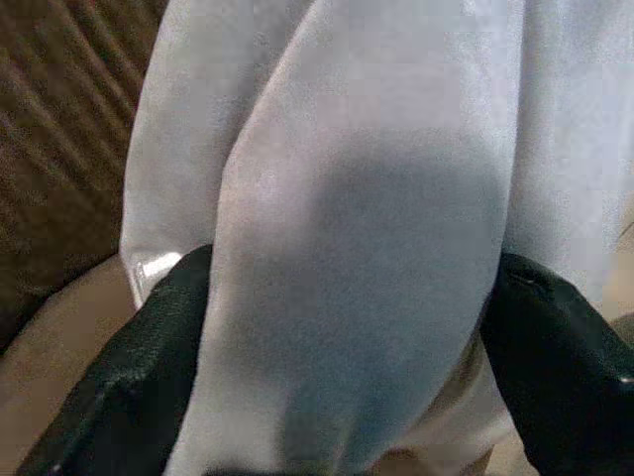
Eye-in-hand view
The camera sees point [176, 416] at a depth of 7.1cm.
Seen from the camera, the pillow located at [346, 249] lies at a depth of 7.1cm.
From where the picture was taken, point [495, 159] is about 7.3cm away.
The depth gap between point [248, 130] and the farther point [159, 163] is 2.3cm.
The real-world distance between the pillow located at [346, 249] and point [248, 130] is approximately 2.9cm.
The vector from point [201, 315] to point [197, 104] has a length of 4.6cm.
